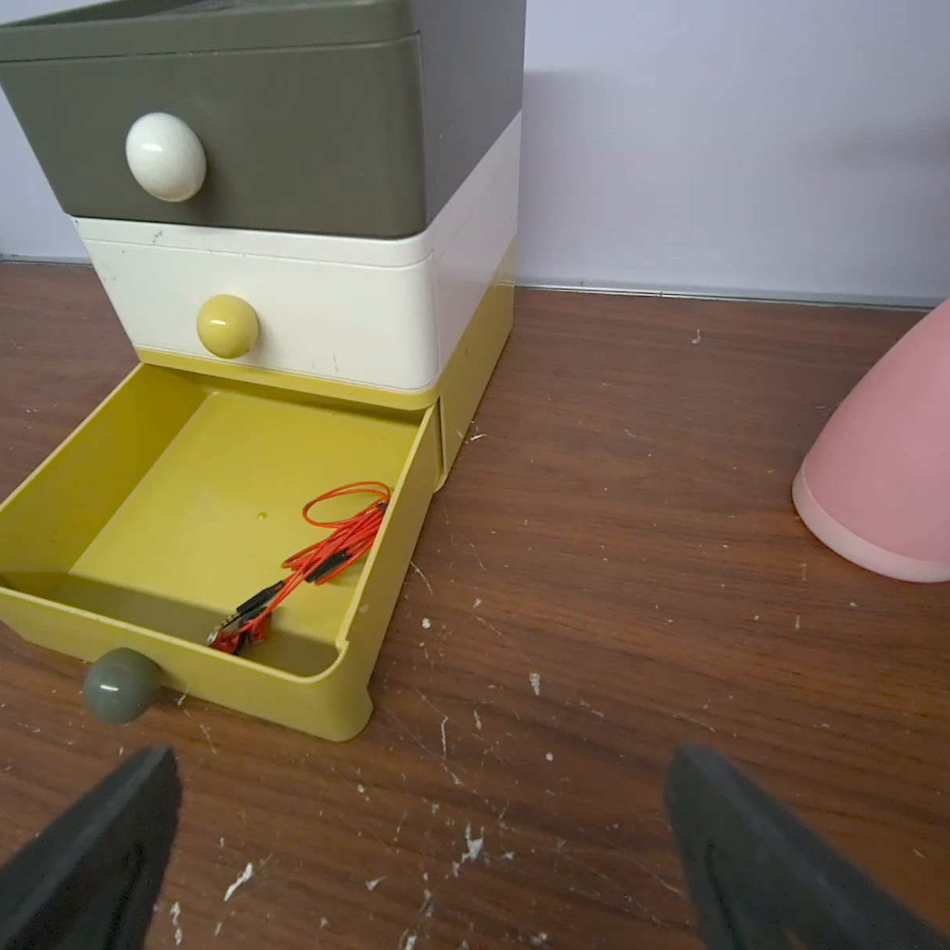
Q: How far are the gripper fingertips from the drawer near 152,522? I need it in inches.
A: 11.1 inches
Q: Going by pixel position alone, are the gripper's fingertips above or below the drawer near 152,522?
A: Below
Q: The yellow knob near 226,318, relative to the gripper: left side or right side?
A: Left
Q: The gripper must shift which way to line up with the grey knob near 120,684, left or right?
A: Left
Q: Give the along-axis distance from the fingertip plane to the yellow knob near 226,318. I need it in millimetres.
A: 200 millimetres
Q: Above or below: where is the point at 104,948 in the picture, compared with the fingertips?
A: Below
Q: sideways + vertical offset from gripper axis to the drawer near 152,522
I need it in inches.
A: Left 6.2 inches, down 3.2 inches
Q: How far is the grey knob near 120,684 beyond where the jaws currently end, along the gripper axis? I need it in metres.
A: 0.099 metres
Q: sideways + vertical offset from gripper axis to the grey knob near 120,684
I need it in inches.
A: Left 4.7 inches, down 3.3 inches
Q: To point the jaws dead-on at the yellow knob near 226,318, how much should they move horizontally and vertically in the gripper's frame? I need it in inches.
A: Left 3.5 inches, up 1.5 inches
